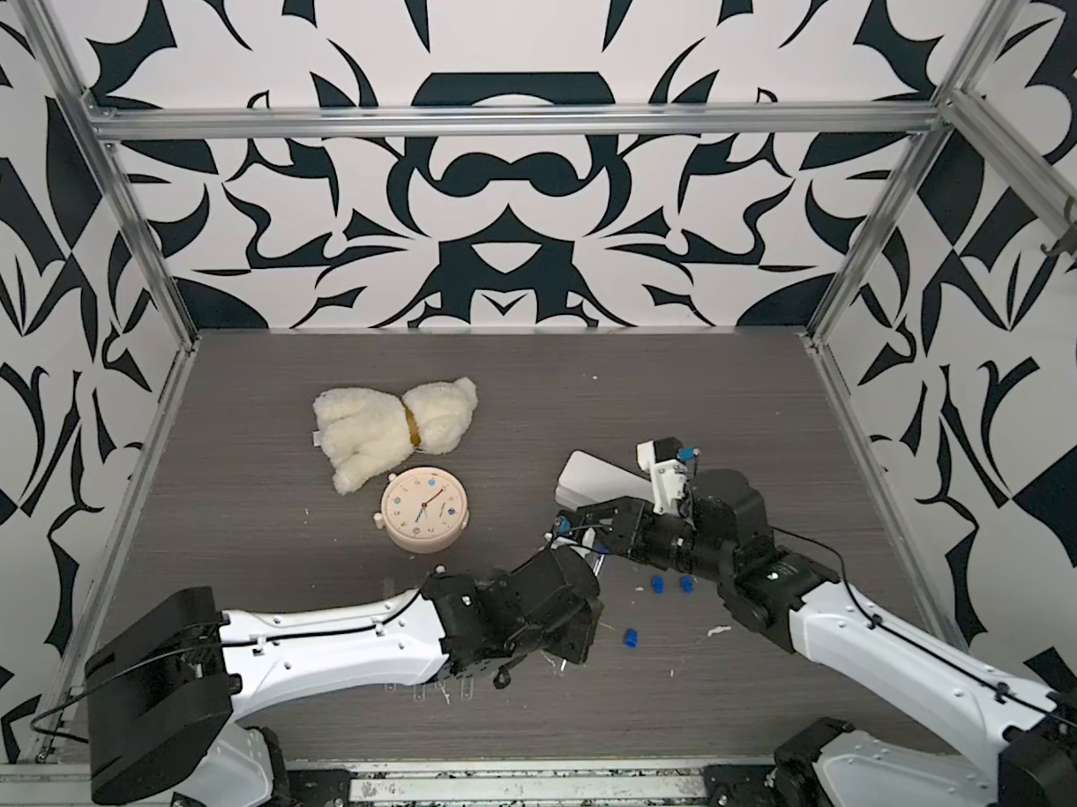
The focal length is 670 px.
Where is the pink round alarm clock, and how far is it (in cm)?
(424, 508), 96.9 cm
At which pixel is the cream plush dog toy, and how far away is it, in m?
(362, 432), 0.964 m
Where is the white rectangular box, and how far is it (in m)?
(584, 480), 0.988 m
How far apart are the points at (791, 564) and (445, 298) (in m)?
0.769
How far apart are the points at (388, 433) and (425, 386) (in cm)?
10.4
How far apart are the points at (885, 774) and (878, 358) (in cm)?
73.7
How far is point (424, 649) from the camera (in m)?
0.528
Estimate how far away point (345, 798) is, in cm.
75.4
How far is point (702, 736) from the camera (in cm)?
80.7
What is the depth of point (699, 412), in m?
1.120
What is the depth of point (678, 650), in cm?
87.1
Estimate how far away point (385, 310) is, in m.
1.240
